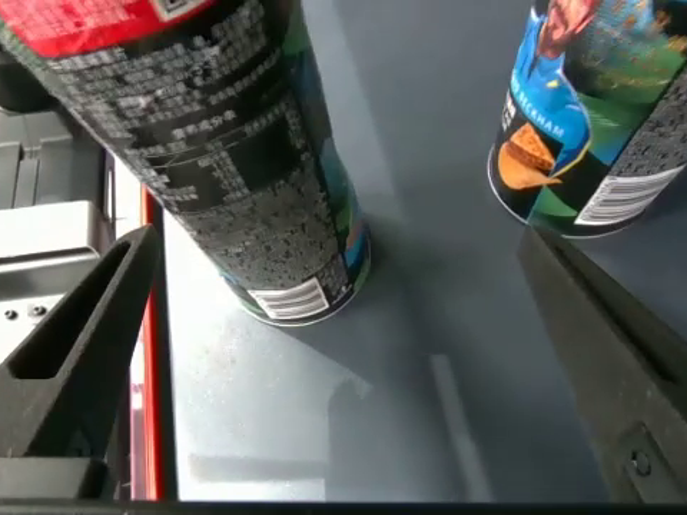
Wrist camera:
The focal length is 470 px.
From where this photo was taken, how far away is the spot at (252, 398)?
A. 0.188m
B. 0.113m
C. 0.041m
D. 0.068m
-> A
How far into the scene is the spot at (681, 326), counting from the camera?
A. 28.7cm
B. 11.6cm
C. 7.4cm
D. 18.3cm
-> D
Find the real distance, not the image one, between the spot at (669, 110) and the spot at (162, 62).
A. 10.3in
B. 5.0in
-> B
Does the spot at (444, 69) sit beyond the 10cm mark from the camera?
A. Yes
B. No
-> A
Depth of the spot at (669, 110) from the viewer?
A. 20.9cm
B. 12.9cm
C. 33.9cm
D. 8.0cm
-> B
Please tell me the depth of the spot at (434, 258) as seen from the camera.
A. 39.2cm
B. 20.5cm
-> B
